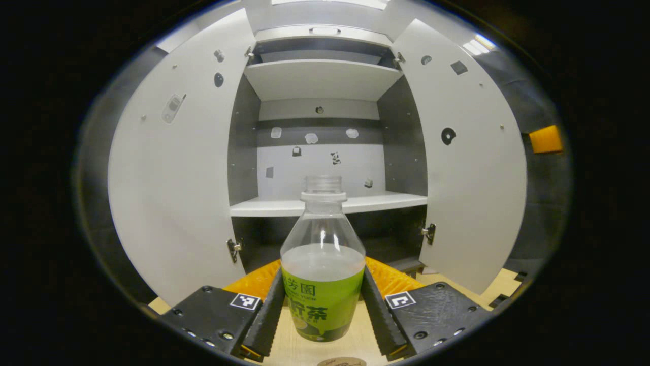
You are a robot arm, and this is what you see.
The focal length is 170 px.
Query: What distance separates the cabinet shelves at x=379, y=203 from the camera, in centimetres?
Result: Around 32.5 centimetres.
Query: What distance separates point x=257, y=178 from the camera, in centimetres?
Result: Around 54.4 centimetres.
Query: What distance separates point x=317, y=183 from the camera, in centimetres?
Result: Around 10.5 centimetres.
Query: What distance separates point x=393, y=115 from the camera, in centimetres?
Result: Around 47.8 centimetres.
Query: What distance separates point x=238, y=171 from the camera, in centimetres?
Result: Around 37.6 centimetres.
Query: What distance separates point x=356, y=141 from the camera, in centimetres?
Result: Around 58.5 centimetres.
